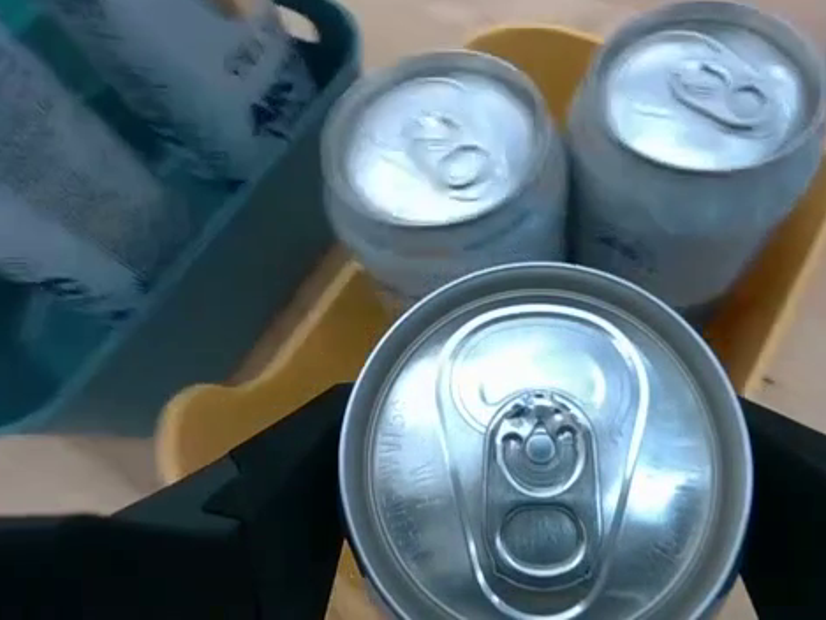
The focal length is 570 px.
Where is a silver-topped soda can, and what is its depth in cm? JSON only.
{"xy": [439, 141], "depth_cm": 14.1}
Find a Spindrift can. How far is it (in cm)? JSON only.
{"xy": [41, 199], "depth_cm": 15.4}
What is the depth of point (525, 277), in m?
0.090
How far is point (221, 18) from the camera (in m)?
0.175
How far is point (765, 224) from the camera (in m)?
0.139
